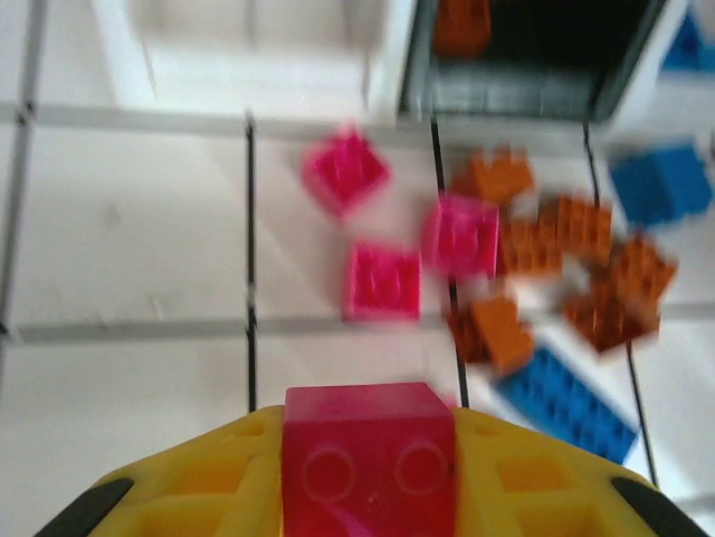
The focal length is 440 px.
After rotating the image a quarter turn to the right, would the hot pink lego seen at (383, 290) sit below or above the blue brick seen at (661, 185)?
[A] above
[B] below
A
If you stood in front of the camera facing into its lens, which hand would be on the side of the blue brick seen at (661, 185): left or right?
[A] left
[B] right
A
